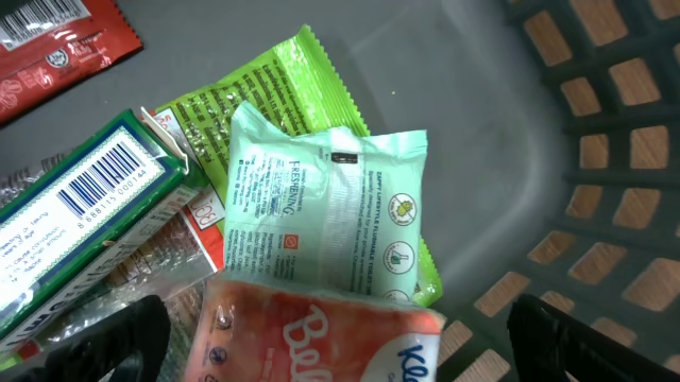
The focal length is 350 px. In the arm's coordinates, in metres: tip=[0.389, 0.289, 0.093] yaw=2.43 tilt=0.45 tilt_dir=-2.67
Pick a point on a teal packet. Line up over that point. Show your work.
Teal packet: pixel (322, 224)
Spot straight below the gripper: (325, 287)
Offset right in the image ≈ -0.001 m
Offset up in the image ≈ 0.021 m
Image right, in the arm's axes = (cos(yaw), sin(yaw)) = (cos(2.43), sin(2.43)) = (-0.757, 0.653)
Image up, in the arm's axes = (-sin(yaw), cos(yaw)) = (-0.653, -0.757)
Move = offset right * image right + offset up * image up = -0.001 * (-0.757, 0.653) + 0.021 * (-0.653, -0.757) = (-0.013, -0.017) m
Target = tip + move = (0.389, 0.289) + (-0.013, -0.017) = (0.376, 0.272) m
Length of the move = sqrt((-0.013)^2 + (-0.017)^2) = 0.021 m
Already lined up (within 0.02 m)? 0.021 >= 0.02, so no
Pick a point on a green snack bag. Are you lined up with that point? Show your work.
Green snack bag: pixel (289, 83)
Spot straight below the gripper: (325, 287)
Offset right in the image ≈ -0.011 m
Offset up in the image ≈ 0.077 m
Image right, in the arm's axes = (cos(yaw), sin(yaw)) = (cos(2.43), sin(2.43)) = (-0.757, 0.653)
Image up, in the arm's axes = (-sin(yaw), cos(yaw)) = (-0.653, -0.757)
Move = offset right * image right + offset up * image up = -0.011 * (-0.757, 0.653) + 0.077 * (-0.653, -0.757) = (-0.042, -0.065) m
Target = tip + move = (0.389, 0.289) + (-0.042, -0.065) = (0.347, 0.224) m
Length of the move = sqrt((-0.042)^2 + (-0.065)^2) = 0.077 m
Lined up (within 0.02 m)? 0.077 >= 0.02, so no
